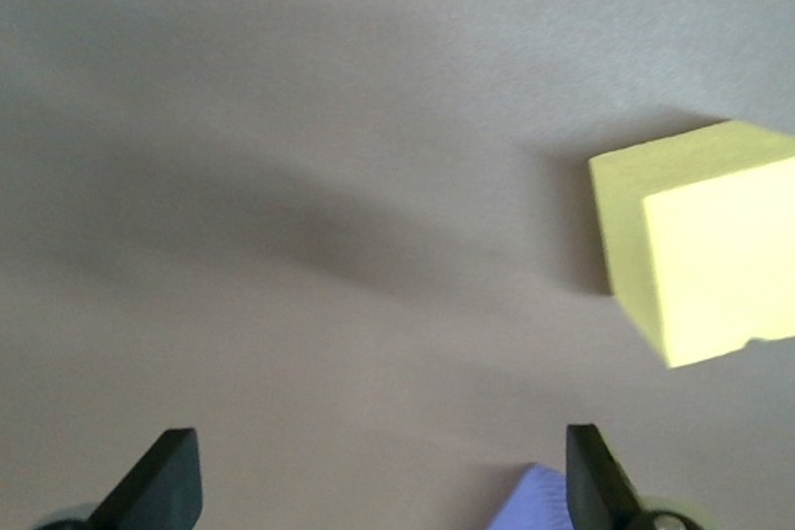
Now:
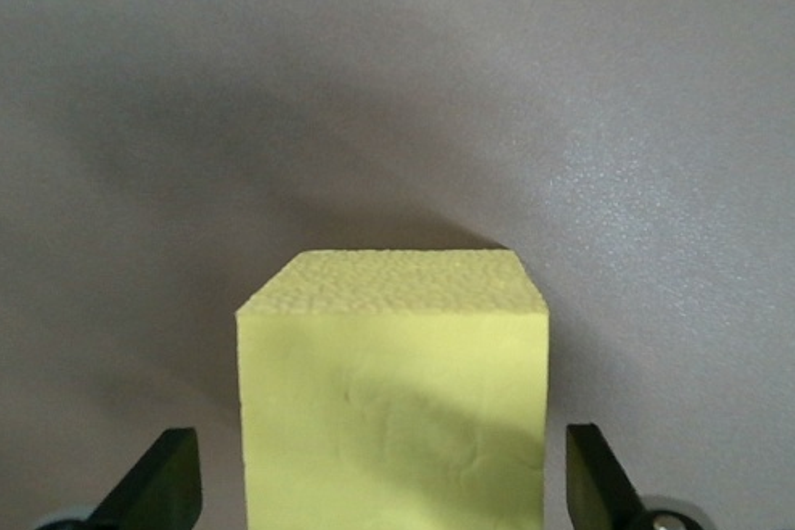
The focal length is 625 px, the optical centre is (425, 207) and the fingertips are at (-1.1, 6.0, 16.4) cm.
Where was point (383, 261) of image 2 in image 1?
[663, 149]
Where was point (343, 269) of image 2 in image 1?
[649, 159]
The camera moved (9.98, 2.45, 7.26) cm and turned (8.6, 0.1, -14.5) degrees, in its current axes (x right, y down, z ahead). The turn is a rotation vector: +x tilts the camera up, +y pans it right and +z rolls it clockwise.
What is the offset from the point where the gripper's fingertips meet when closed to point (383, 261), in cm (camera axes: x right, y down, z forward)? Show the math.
Same point in image 1: (663, 149)
Lens distortion: small
Without the rotation = (663, 149) rotated by (-8.6, -0.1, 14.5) degrees = (658, 304)
Shift in x = 658 − 383 = 275 px
Pixels from centre = 658 − 425 = 233 px
Depth = (focal length × move right − pixels from centre × move ahead) ÷ shift = (625 × 9.98 − 233 × 7.26) ÷ 275 = (6237.5 − 1691.58) ÷ 275 = 4545.92 ÷ 275 = 16.5 cm
Right of the camera = (x − centre x) × depth ÷ focal length = (383 − 425) × 16.5 ÷ 625 = -1.1 cm
Down from the camera = (y − centre y) × depth ÷ focal length = (261 − 207) × 16.5 ÷ 625 = 1.4 cm
From the fingertips = (right, down, depth) − fingertips = (-1.1, 1.4, 16.5) − (-1.1, 6.0, 16.4) = (0.0, -4.6, 0.1) cm
Between the fingers? no
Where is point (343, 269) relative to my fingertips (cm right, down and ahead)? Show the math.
Same point in image 1: (649, 159)
Lens distortion: small
Without the rotation = (649, 159) rotated by (-8.6, -0.1, 14.5) degrees = (642, 310)
Shift in x = 642 − 343 = 299 px
Pixels from centre = 642 − 425 = 217 px
Depth = (focal length × move right − pixels from centre × move ahead) ÷ shift = (625 × 9.98 − 217 × 7.26) ÷ 299 = (6237.5 − 1575.42) ÷ 299 = 4662.08 ÷ 299 = 15.6 cm
Right of the camera = (x − centre x) × depth ÷ focal length = (343 − 425) × 15.6 ÷ 625 = -2.0 cm
Down from the camera = (y − centre y) × depth ÷ focal length = (269 − 207) × 15.6 ÷ 625 = 1.5 cm
From the fingertips = (right, down, depth) − fingertips = (-2.0, 1.5, 15.6) − (-1.1, 6.0, 16.4) = (-0.9, -4.5, -0.8) cm
Between the fingers? no
